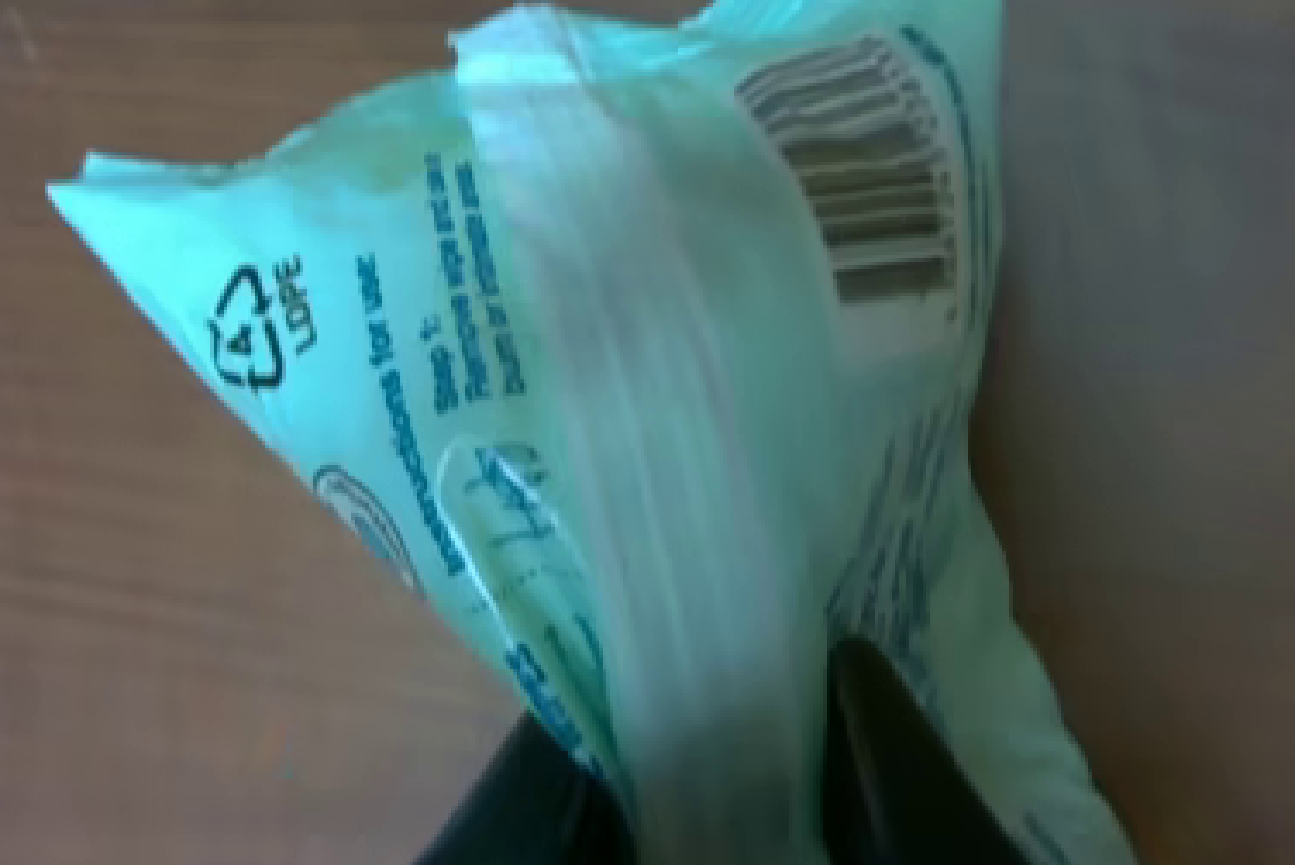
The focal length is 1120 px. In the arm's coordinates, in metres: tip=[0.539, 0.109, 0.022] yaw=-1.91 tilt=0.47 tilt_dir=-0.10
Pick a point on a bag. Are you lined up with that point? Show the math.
Bag: pixel (563, 415)
Going straight down, the gripper lands at: (721, 701)
Gap right in the picture: about -0.009 m
Gap up in the picture: about 0.025 m
Picture right, in the arm's axes = (cos(yaw), sin(yaw)) = (cos(-1.91), sin(-1.91)) = (-0.333, -0.943)
Picture up, in the arm's axes = (-sin(yaw), cos(yaw)) = (0.943, -0.333)
Move = gap right * picture right + gap up * picture up = -0.009 * (-0.333, -0.943) + 0.025 * (0.943, -0.333) = (0.027, 0.000) m
Goal = tip + move = (0.539, 0.109) + (0.027, 0.000) = (0.566, 0.109) m
Distance to move = sqrt(0.027^2 + 0.000^2) = 0.027 m
Lined up (within 0.02 m)? 0.027 >= 0.02, so no
